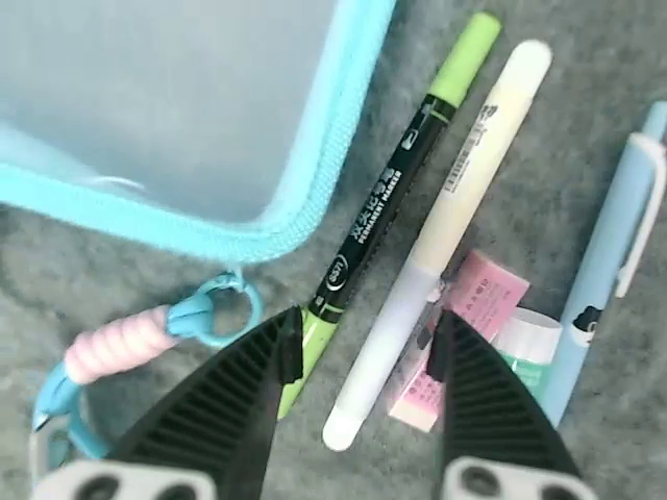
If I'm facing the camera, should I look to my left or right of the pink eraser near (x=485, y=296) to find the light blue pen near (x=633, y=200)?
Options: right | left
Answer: left
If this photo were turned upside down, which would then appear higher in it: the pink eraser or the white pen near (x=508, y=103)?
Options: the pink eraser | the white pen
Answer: the pink eraser
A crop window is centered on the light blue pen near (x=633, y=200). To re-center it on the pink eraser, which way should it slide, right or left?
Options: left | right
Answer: left
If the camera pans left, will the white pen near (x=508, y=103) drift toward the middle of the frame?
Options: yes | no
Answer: no
